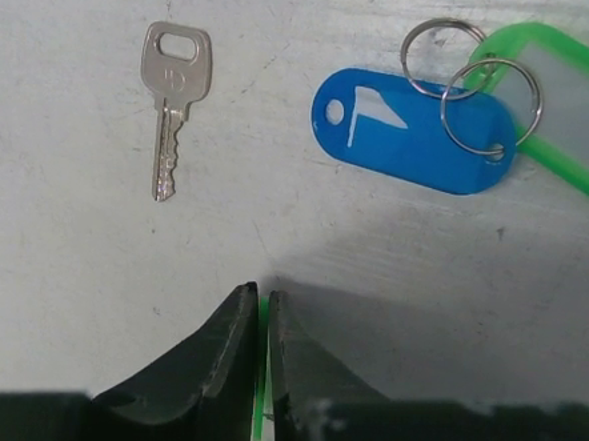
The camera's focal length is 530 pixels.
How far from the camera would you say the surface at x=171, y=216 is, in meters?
I'd estimate 0.165 m.
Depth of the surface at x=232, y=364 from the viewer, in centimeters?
Approximately 9.6 cm.
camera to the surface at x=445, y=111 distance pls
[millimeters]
The depth is 112 mm.
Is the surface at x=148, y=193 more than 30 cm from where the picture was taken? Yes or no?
no
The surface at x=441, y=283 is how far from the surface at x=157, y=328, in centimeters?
I'd say 10.1 cm.
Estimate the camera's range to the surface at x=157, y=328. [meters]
The depth is 0.180 m.
